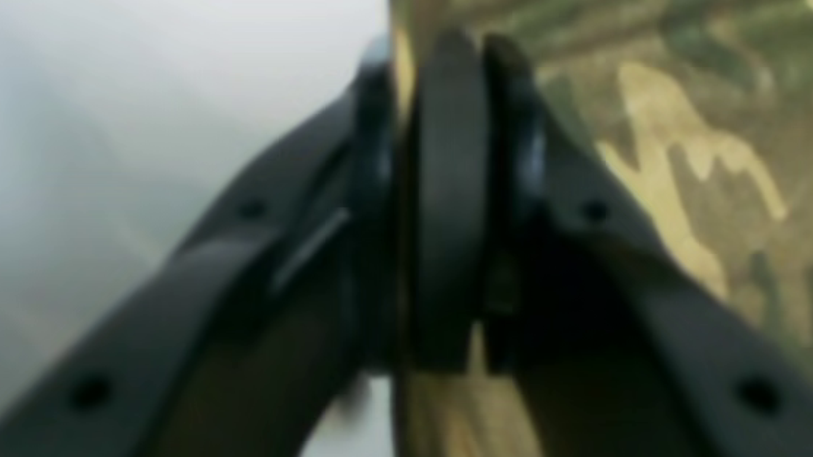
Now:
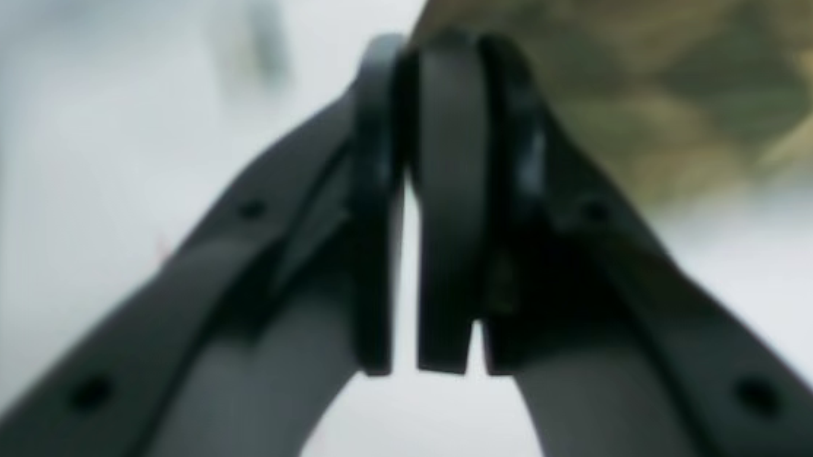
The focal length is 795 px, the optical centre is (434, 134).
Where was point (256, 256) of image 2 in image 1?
on the gripper
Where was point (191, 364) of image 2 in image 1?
on the gripper
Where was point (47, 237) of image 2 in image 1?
out of view
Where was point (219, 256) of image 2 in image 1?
on the gripper
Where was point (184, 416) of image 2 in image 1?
on the gripper
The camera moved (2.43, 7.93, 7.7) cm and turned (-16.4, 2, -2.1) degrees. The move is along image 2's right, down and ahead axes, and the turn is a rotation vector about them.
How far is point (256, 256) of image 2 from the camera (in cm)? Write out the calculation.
In image 1: it moves with the camera, so can't triangulate
Estimated depth ≈ 7.8 cm
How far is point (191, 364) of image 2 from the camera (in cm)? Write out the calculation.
In image 1: it moves with the camera, so can't triangulate
Estimated depth ≈ 6.6 cm
